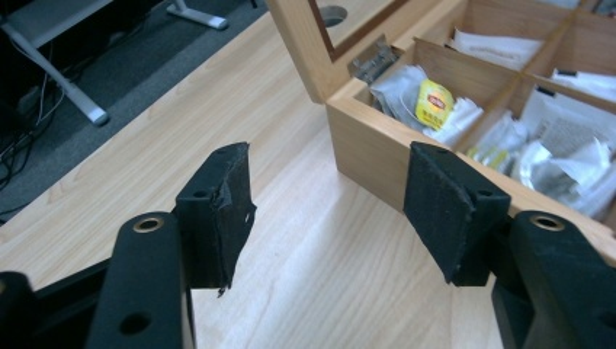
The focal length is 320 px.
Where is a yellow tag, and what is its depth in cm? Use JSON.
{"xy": [435, 99], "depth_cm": 20.7}
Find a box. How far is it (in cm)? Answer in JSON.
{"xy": [404, 28], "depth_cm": 22.1}
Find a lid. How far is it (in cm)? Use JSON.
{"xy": [321, 54], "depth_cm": 18.7}
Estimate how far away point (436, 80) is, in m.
0.221
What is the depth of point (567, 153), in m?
0.175
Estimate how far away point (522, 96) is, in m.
0.182
